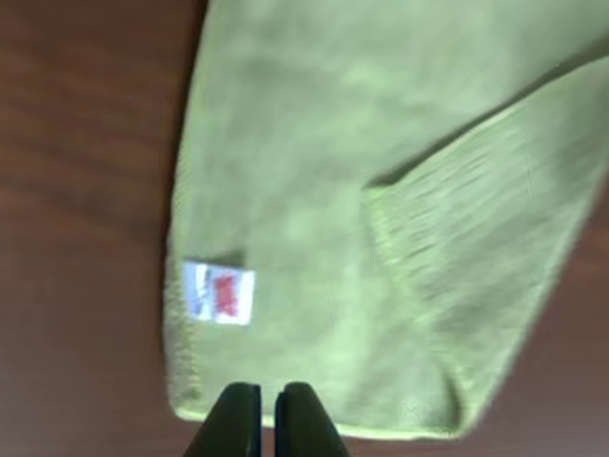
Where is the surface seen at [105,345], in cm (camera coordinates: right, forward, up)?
(-7.7, 25.9, -4.5)

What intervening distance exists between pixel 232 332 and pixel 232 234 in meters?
0.04

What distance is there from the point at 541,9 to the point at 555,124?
65 mm

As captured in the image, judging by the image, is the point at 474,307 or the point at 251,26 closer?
the point at 251,26

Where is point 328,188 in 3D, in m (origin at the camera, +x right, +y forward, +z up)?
(0.010, 0.308, 0.018)

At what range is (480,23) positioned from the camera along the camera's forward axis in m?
0.36

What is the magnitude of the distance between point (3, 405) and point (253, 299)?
0.343ft

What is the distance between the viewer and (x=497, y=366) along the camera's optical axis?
36.3 centimetres

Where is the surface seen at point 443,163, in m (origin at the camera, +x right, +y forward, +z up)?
(0.069, 0.343, 0.033)

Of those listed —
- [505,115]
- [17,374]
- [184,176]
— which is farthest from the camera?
[505,115]

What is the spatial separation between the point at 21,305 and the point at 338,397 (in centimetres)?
14.5

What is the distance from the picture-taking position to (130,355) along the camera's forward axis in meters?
0.26

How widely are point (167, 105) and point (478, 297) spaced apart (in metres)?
0.19

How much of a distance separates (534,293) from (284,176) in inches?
6.49

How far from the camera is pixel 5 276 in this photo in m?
0.24

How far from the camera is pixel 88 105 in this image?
25.4 centimetres

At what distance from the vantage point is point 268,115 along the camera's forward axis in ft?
0.96

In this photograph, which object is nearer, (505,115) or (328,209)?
(328,209)

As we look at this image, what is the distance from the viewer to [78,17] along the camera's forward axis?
251 mm

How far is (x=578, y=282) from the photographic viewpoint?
15.58 inches

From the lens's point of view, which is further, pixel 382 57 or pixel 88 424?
pixel 382 57

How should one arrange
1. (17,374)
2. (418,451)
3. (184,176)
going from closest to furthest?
(17,374) < (184,176) < (418,451)

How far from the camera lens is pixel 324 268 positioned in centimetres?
30.7
